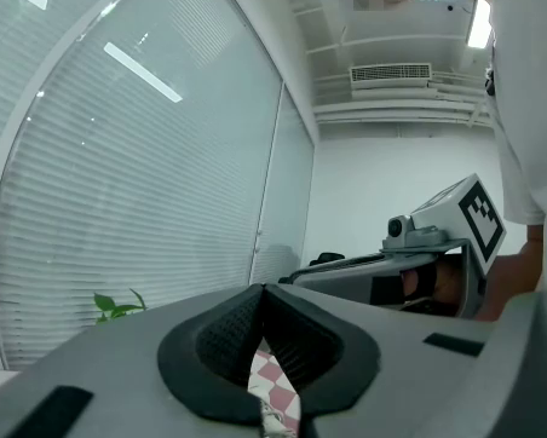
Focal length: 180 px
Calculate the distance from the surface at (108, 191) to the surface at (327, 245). around 206.6 cm
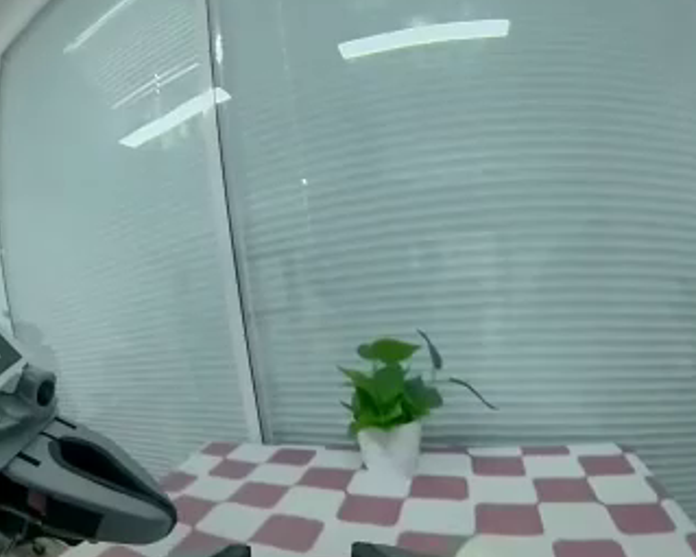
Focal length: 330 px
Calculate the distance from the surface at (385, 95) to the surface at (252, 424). around 71.5 cm
